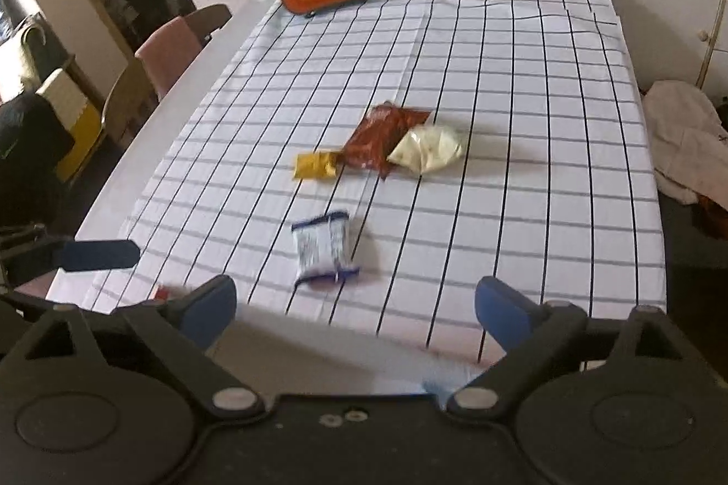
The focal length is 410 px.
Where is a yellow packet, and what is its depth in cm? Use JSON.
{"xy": [314, 164], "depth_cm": 47.1}
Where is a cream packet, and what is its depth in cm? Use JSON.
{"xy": [426, 149], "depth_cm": 41.4}
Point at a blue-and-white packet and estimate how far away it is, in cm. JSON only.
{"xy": [324, 249], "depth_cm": 40.3}
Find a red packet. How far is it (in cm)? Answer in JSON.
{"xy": [383, 139], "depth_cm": 44.0}
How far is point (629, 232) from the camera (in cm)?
33.9
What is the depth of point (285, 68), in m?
0.657
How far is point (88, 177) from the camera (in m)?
1.691
